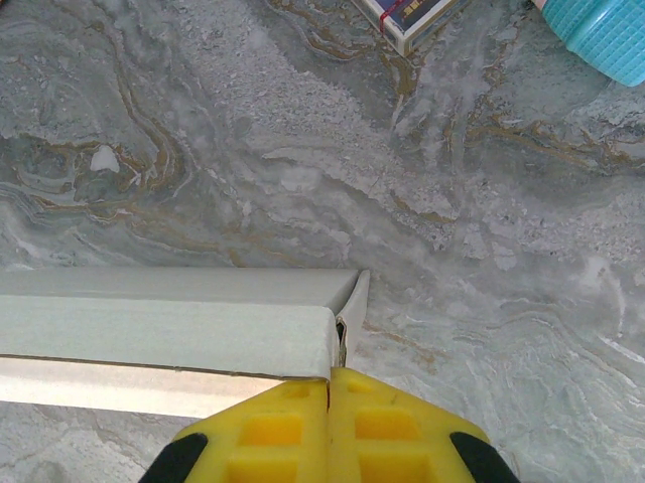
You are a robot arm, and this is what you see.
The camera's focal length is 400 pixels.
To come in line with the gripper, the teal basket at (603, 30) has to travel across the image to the left.
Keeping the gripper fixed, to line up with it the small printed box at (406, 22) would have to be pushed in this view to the left.
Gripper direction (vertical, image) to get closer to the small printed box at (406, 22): up.
